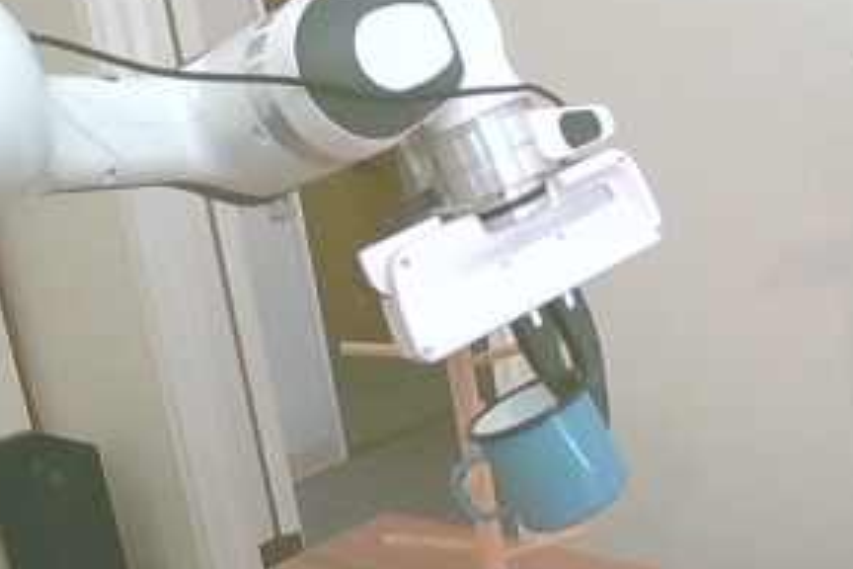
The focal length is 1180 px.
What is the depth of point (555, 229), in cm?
75.6
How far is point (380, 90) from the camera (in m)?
0.626
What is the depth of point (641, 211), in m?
0.785
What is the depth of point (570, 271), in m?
0.761
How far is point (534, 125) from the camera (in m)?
0.723
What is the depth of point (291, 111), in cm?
63.2
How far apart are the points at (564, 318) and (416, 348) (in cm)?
10.6
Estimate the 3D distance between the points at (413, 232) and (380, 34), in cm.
13.1
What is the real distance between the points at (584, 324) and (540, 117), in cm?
13.8
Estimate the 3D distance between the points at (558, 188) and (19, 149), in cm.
34.1
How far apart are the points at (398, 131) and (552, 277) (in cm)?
15.2
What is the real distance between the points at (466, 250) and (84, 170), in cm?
22.3
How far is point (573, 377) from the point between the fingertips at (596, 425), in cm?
4.2
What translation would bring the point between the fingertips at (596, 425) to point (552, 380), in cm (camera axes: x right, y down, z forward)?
-3.0, -3.0, -1.6
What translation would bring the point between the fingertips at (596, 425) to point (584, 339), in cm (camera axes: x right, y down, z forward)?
-0.8, -5.7, -1.9
